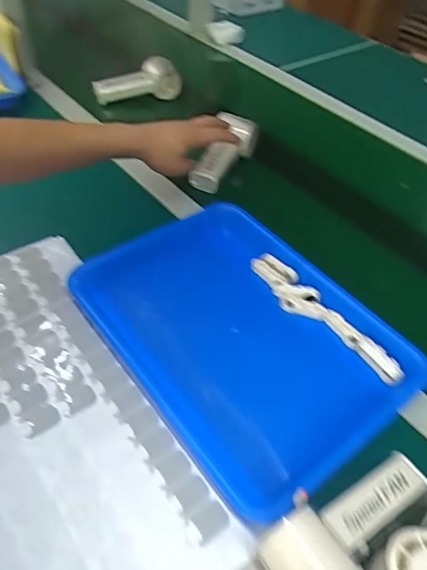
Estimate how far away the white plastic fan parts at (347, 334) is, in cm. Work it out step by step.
Endpoints: (252, 259), (396, 384)
Real size ≈ 21.7 cm
Apparent size = sqrt((396 - 252)^2 + (384 - 259)^2) = 191 px
Focal length ≈ 420 px
Distance = focal length * real size / apparent size = 420 * 21.7 / 191 = 47.7 cm
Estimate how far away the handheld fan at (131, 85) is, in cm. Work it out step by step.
Endpoints: (91, 83), (181, 77)
Real size ≈ 17.5 cm
Apparent size = sqrt((181 - 91)^2 + (83 - 77)^2) = 90 px
Distance = focal length * real size / apparent size = 420 * 17.5 / 90 = 81.7 cm
